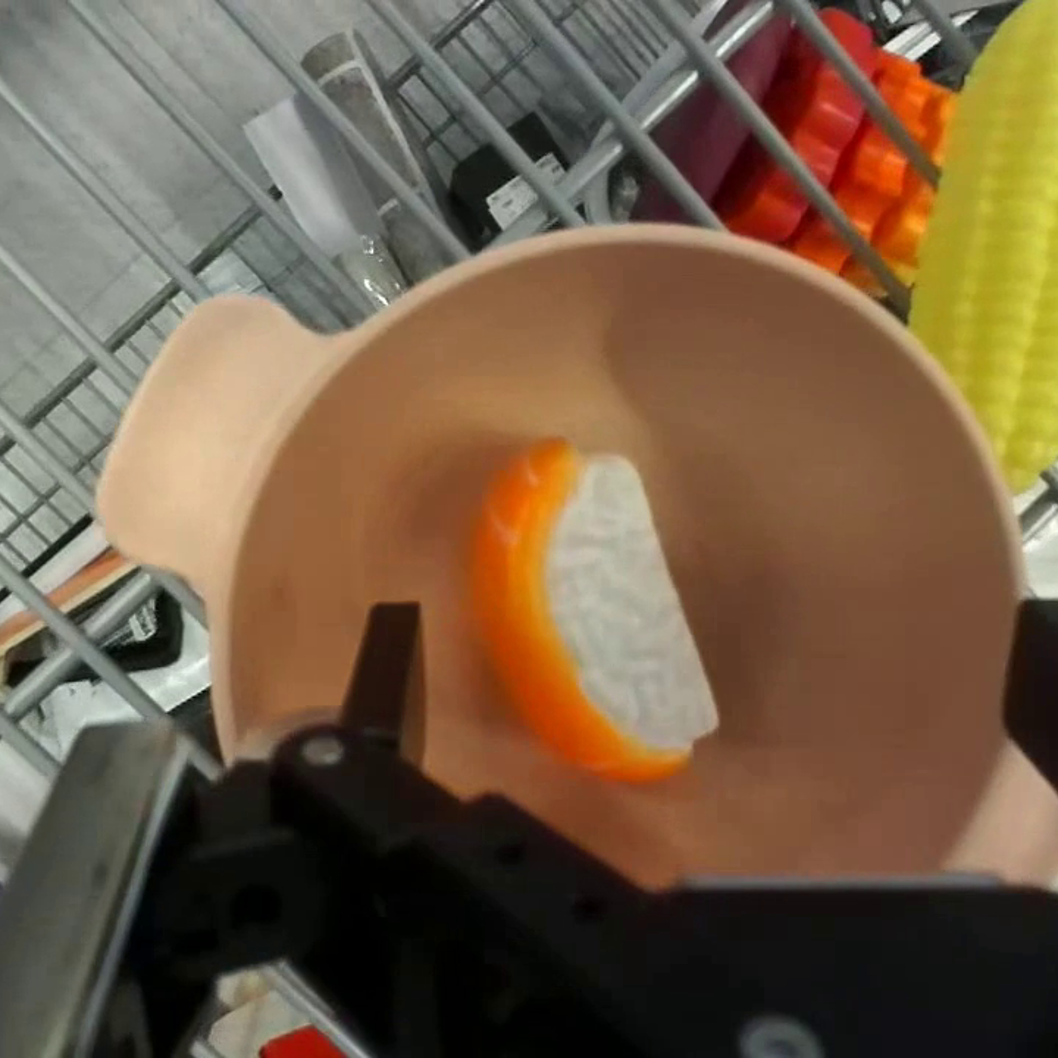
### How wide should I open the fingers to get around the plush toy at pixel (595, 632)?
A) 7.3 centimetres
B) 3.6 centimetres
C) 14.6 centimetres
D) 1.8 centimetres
B) 3.6 centimetres

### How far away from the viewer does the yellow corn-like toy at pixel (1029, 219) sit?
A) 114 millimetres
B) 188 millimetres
B) 188 millimetres

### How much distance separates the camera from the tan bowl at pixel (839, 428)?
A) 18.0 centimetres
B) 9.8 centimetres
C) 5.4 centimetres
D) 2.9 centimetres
A) 18.0 centimetres

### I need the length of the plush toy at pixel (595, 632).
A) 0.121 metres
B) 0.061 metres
B) 0.061 metres

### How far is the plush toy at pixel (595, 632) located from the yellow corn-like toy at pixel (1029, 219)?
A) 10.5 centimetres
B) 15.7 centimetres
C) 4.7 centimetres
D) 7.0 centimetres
A) 10.5 centimetres

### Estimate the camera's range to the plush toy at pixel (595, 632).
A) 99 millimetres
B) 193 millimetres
B) 193 millimetres

